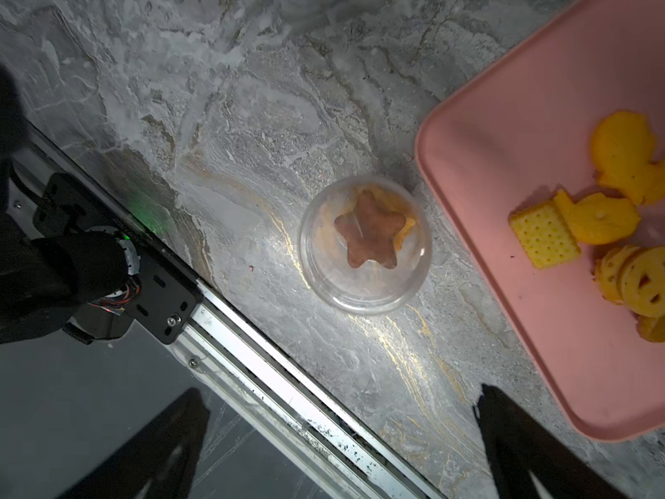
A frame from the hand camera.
Would you say the pink tray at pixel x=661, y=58 is left or right of the gripper?

right

How far forward until the jaws are level with the pink tray in cm?

17.3

Which way in the onboard image, up or down, gets the tool pointing at the pink tray?

up

